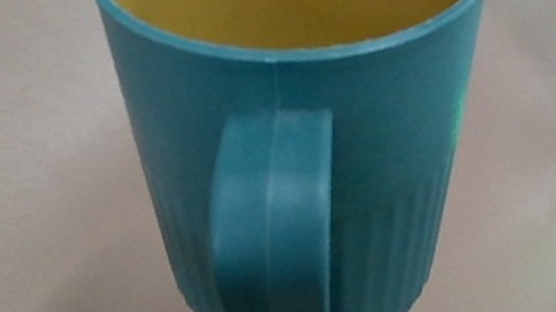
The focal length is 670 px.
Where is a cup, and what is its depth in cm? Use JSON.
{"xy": [289, 14], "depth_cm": 17.0}
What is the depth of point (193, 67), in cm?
10.2
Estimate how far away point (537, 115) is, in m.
0.821
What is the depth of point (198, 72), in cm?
10.2
